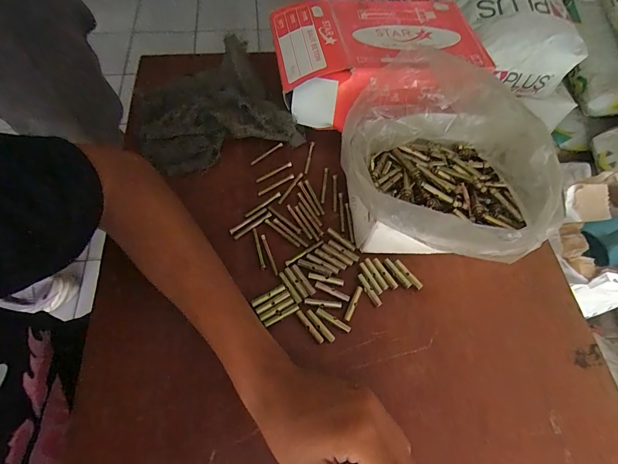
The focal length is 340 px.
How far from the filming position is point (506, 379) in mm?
314

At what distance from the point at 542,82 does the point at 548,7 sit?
0.159m

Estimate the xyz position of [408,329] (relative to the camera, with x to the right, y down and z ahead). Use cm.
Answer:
(9.6, 9.4, 32.6)

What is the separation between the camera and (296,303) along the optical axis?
12.81 inches

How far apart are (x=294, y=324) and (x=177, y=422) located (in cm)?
17.7

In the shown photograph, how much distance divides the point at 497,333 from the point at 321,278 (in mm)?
182

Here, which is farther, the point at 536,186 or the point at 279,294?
the point at 279,294

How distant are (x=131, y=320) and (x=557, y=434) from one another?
0.443 meters

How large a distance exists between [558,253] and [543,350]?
0.772 feet

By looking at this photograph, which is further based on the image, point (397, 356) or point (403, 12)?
point (403, 12)

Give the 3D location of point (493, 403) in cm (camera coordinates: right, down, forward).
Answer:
(16.7, 15.5, 30.4)

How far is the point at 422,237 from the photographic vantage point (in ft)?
0.915

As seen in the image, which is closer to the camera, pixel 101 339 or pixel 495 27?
pixel 101 339

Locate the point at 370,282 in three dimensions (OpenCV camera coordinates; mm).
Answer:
(62, 51, 340)

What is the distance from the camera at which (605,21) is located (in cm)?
83.5

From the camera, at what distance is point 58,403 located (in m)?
0.349

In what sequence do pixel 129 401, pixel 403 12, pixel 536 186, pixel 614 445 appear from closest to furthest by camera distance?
1. pixel 536 186
2. pixel 614 445
3. pixel 129 401
4. pixel 403 12

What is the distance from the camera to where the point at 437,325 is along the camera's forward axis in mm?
330

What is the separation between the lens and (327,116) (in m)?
0.384

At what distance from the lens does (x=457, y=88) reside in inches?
13.87

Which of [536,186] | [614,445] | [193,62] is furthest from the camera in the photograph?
[193,62]

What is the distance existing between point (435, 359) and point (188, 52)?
493 millimetres

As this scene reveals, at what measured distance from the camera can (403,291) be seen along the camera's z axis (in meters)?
0.341
